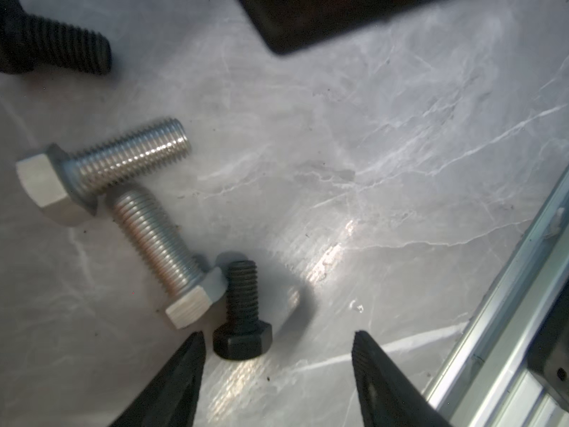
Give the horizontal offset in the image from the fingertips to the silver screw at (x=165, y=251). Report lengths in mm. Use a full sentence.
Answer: Seen from the wrist camera, the silver screw at (x=165, y=251) is offset from the fingertips by 42 millimetres left.
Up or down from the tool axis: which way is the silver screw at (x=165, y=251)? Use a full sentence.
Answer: In the gripper's own frame, the vertical direction toward the silver screw at (x=165, y=251) is up.
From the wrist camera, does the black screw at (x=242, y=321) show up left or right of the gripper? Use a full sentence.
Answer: To center on the black screw at (x=242, y=321), the arm must translate left.
